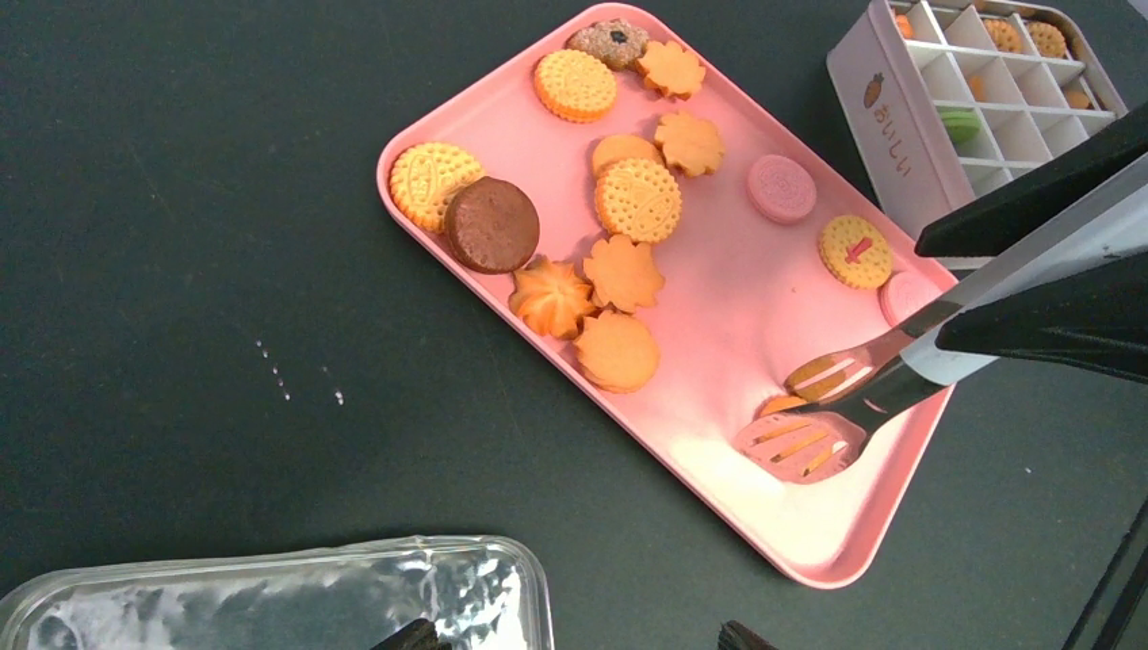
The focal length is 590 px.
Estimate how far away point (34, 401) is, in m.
0.219
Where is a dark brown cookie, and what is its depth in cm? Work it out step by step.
Location: (492, 215)
Edges: (471, 185), (513, 269)
Apparent span = sqrt((513 - 471)^2 + (269 - 185)^2) = 94 px
Actual span ≈ 4.2 cm
Depth = focal length * actual span / apparent span = 590 * 4.2 / 94 = 26.4 cm
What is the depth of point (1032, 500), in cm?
32.9
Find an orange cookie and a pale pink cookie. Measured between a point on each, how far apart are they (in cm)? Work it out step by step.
Orange cookie: pixel (687, 136), depth ≈ 33.6 cm
Pale pink cookie: pixel (783, 190), depth ≈ 35.1 cm
Difference across the image ≈ 6.6 cm
Depth difference = 35.1 - 33.6 = 1.5 cm
Distance = sqrt(difference across the image^2 + depth difference^2) = sqrt(6.6^2 + 1.5^2) = 6.8 cm
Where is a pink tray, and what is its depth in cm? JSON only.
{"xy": [754, 310], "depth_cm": 32.1}
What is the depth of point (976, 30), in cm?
40.6
